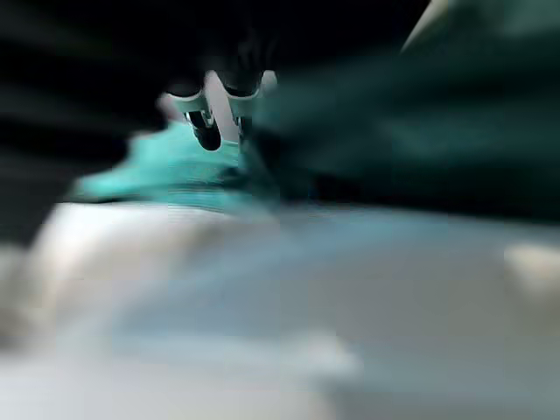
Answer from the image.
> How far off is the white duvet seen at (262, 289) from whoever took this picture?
Around 0.136 m.
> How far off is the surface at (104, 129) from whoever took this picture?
Around 0.065 m.
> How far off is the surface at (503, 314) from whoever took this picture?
Around 0.098 m.
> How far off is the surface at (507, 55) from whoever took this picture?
Around 0.105 m.
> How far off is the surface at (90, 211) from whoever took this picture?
Around 0.190 m.
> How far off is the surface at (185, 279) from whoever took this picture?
Around 0.151 m.
